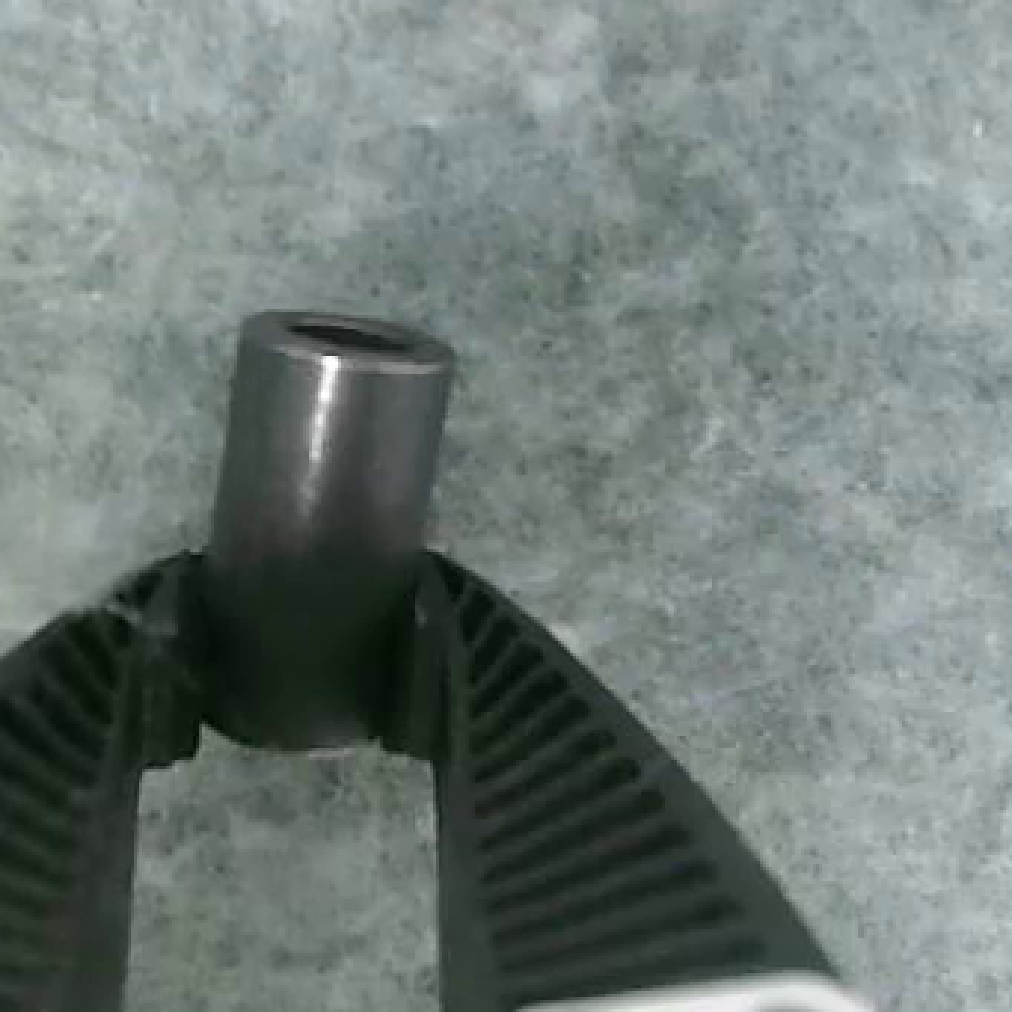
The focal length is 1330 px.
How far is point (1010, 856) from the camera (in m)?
0.153
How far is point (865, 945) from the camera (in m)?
0.150
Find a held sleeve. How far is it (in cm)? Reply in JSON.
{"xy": [327, 470], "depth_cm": 11.5}
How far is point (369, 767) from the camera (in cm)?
13.9
